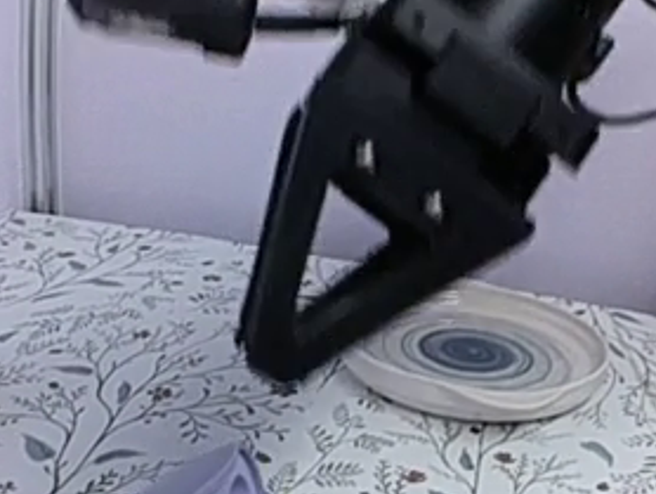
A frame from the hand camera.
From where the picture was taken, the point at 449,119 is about twenty centimetres away.
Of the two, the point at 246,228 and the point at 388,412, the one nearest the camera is the point at 388,412.
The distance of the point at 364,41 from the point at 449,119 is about three centimetres.
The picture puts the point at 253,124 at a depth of seventy-nine centimetres.
